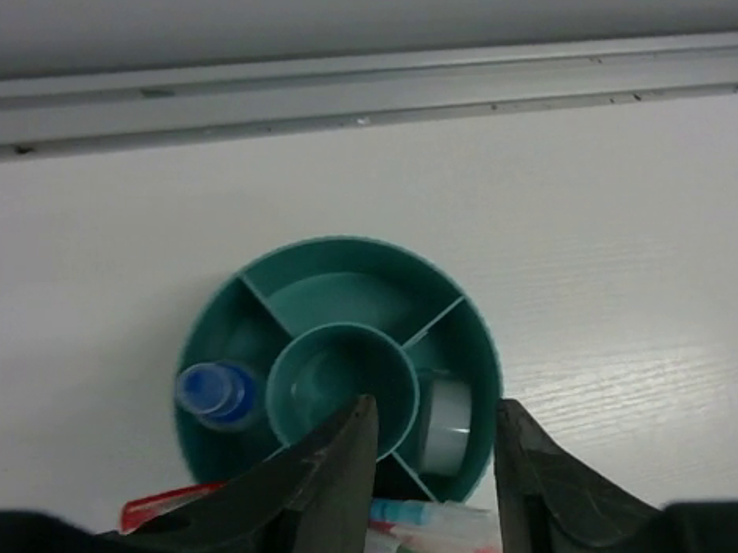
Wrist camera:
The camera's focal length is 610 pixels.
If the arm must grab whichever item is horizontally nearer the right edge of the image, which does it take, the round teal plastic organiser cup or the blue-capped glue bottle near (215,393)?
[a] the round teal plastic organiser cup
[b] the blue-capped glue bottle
[a] the round teal plastic organiser cup
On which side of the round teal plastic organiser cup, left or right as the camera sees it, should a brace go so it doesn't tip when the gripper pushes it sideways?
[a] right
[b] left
[b] left
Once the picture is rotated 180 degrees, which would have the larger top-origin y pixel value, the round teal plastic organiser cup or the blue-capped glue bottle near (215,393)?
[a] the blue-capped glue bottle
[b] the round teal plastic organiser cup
[b] the round teal plastic organiser cup
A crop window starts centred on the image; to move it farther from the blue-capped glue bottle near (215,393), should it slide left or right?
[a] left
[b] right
[b] right
